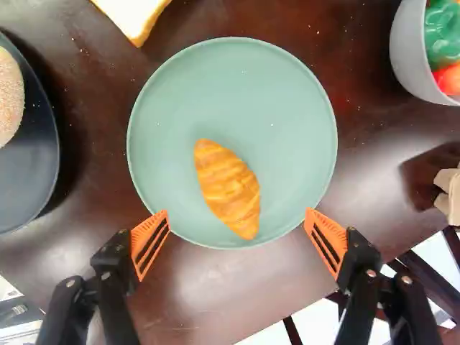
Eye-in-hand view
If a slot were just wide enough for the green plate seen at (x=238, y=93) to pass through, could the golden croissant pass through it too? yes
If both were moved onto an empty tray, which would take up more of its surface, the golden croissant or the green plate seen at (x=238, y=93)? the green plate
